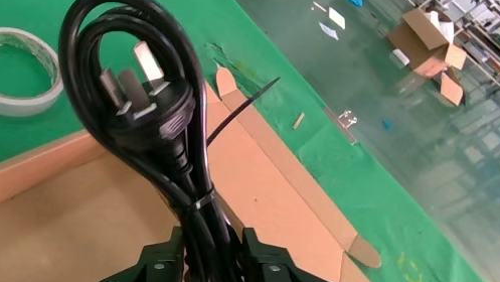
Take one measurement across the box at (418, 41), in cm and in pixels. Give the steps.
Actual span ~ 57.7 cm
Edge pixels: (400, 24), (446, 68)
Apparent span = sqrt((446 - 400)**2 + (68 - 24)**2) = 64 px
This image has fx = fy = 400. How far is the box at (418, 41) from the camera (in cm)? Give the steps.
Distance from the camera = focal length * actual span / apparent span = 400 * 57.7 / 64 = 360.6 cm
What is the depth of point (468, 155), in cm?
342.0
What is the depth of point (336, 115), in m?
0.662
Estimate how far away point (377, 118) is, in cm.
278.5
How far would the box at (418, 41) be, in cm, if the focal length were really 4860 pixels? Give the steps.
Distance from the camera = focal length * actual span / apparent span = 4860 * 57.7 / 64 = 4381.6 cm
